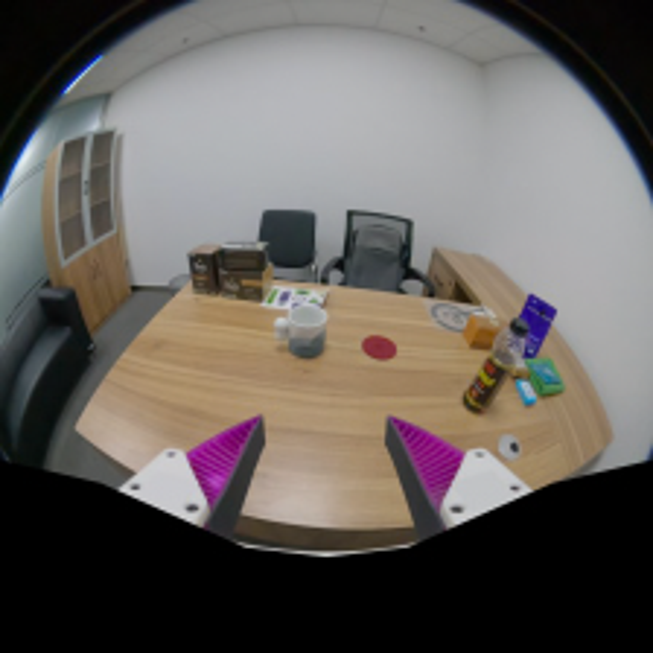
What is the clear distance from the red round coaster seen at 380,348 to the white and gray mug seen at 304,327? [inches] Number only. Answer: 4.2
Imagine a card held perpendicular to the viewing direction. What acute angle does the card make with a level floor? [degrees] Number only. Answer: 54
